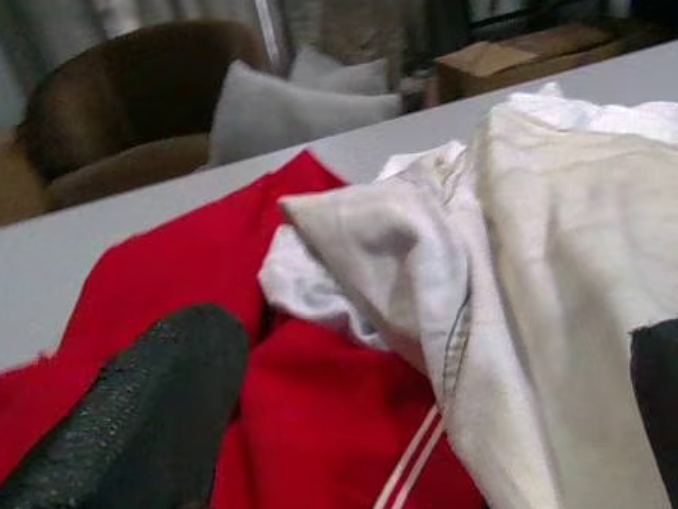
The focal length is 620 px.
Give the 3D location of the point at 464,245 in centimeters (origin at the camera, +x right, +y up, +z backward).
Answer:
(4.6, 0.3, -22.5)

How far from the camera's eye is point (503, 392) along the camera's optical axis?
171 mm

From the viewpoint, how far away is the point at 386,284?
228 millimetres

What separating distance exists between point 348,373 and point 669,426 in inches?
6.02

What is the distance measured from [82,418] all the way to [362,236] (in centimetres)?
18.1

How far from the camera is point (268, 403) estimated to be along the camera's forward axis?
0.219 m

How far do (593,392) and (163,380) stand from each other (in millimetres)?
124

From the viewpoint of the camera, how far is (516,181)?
258 mm

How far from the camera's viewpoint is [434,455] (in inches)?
8.10

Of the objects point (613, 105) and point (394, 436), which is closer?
point (394, 436)

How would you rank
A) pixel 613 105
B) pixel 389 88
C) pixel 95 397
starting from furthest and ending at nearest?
pixel 389 88, pixel 613 105, pixel 95 397

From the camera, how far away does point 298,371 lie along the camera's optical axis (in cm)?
23.1

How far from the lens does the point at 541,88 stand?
60.1 centimetres

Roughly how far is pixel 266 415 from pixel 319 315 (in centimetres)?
4.8

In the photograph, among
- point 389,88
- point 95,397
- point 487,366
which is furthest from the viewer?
point 389,88

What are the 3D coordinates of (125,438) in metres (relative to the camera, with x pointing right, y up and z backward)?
(-0.022, -0.019, -0.065)

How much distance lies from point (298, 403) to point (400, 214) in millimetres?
79

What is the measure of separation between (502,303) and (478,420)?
0.142ft

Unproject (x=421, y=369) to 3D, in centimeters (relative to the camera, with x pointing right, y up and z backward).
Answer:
(3.0, -4.2, -22.0)

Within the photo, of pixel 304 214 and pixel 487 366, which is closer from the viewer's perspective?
pixel 487 366

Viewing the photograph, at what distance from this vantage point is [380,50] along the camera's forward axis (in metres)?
1.228

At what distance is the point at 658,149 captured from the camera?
0.316 m

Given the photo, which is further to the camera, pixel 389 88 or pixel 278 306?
pixel 389 88
